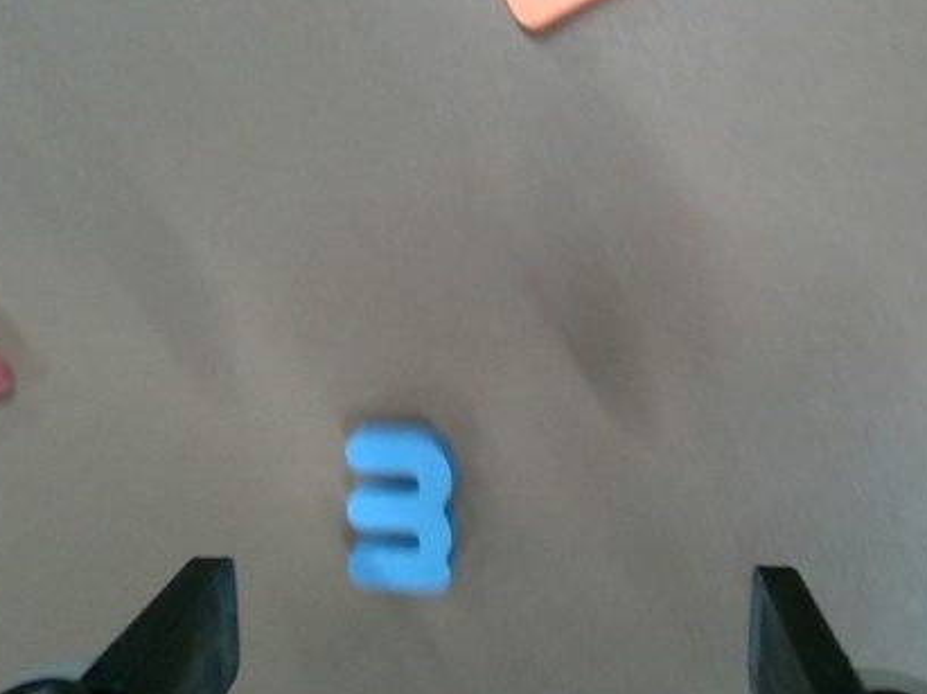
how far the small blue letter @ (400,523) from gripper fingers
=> 42 millimetres
